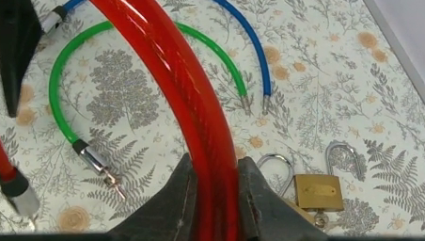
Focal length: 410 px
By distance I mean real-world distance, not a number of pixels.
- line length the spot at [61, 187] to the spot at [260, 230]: 51.3 centimetres
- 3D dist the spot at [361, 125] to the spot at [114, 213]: 40.3 centimetres
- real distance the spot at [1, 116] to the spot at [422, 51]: 70.2 centimetres
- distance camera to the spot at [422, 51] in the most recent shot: 71.6 centimetres
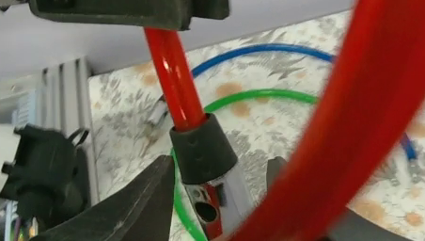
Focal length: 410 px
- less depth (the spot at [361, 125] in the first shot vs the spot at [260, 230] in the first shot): the spot at [260, 230] in the first shot
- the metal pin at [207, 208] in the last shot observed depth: 15.9 centimetres
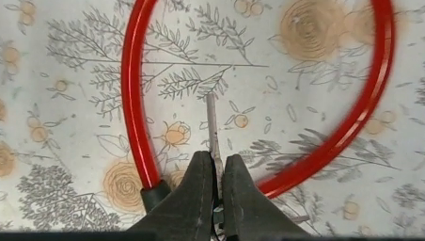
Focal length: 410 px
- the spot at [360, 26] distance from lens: 25.8 centimetres
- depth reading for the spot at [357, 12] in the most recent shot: 25.7 centimetres
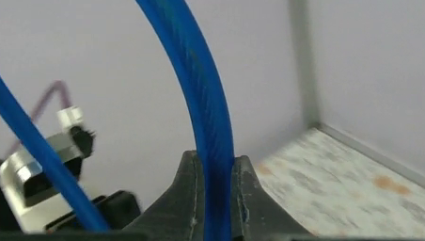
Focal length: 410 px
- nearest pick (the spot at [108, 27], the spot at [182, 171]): the spot at [182, 171]
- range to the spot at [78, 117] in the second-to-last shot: 29.9 centimetres
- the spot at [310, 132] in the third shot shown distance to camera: 27.7 centimetres
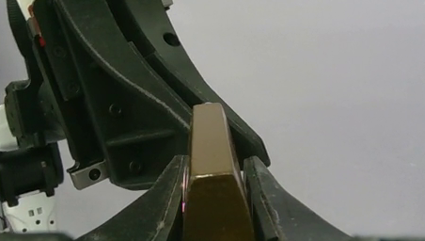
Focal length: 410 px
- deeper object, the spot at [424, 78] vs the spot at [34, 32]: the spot at [424, 78]
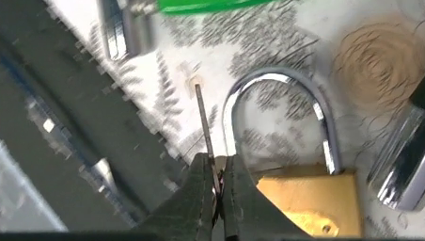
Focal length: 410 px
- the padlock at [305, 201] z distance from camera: 18.7 centimetres
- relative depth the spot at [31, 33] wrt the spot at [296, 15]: 8.4 centimetres
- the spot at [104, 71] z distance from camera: 24.3 centimetres
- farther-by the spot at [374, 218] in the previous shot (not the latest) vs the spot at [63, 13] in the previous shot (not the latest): 64.3 centimetres
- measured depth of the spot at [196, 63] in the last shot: 21.2 centimetres
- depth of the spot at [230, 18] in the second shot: 75.9 centimetres
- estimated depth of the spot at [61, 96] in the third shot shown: 29.7 centimetres
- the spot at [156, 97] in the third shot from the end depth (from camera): 82.1 centimetres
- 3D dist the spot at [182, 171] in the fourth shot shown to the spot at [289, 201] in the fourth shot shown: 76.1 centimetres
